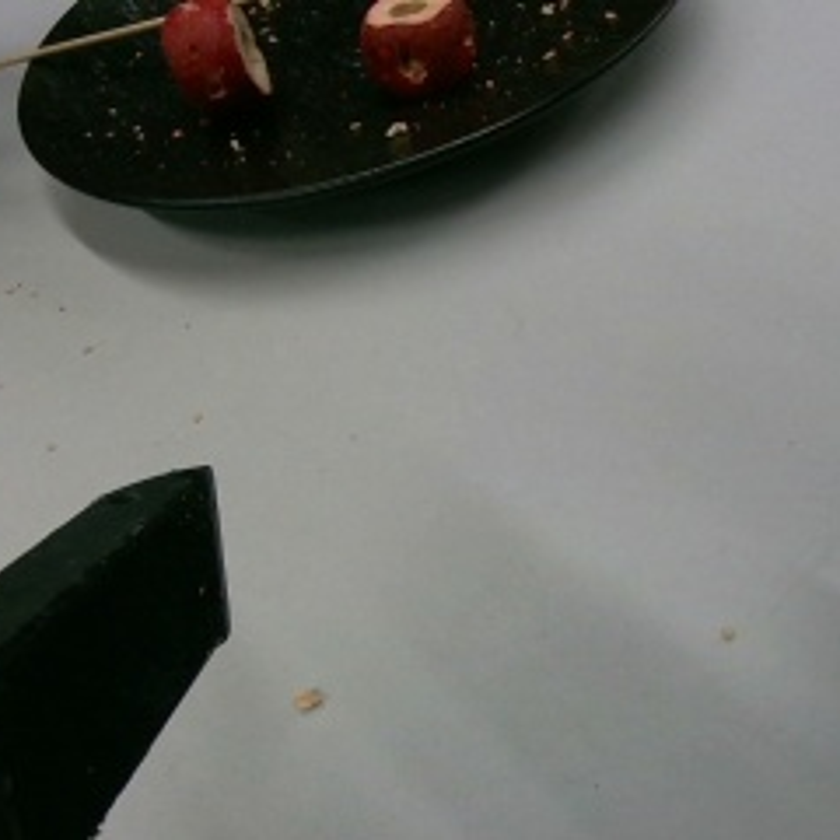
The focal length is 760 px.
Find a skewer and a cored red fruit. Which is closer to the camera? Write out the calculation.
Skewer: at (5, 61), depth ≈ 28.4 cm
Cored red fruit: at (411, 47), depth ≈ 19.7 cm
Depths: 19.7 < 28.4
Closer: cored red fruit
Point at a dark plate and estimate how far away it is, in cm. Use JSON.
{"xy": [120, 141], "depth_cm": 21.0}
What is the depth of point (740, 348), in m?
0.151
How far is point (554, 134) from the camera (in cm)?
20.3
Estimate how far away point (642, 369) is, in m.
0.152
